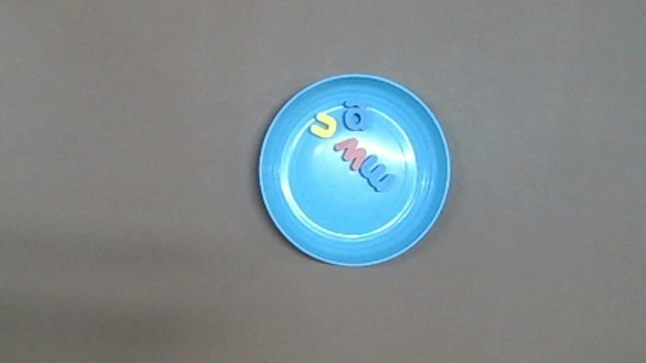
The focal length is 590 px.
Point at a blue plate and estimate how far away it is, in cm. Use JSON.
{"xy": [355, 167], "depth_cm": 62.7}
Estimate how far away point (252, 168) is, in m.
0.631
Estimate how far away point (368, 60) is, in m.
0.625
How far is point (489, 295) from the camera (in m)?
0.644
